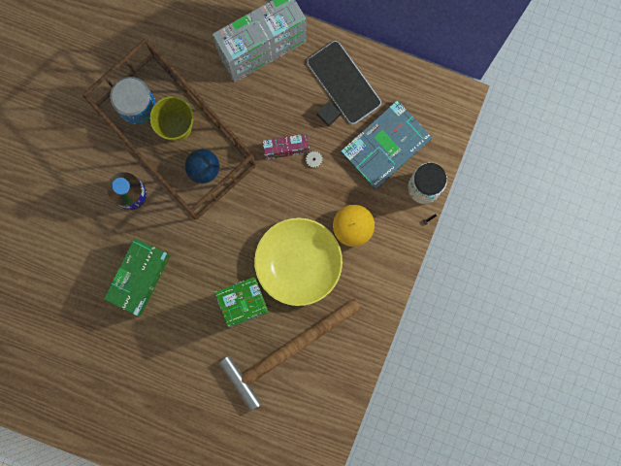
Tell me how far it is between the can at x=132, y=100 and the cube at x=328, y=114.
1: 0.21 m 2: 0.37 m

2

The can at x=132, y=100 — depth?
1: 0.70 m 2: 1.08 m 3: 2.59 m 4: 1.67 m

3

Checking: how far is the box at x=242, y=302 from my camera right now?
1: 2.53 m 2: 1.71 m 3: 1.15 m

1

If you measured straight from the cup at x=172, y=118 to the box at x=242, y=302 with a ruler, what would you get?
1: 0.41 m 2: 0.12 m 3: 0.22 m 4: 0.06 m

1

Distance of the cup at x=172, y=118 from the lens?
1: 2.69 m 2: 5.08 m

1

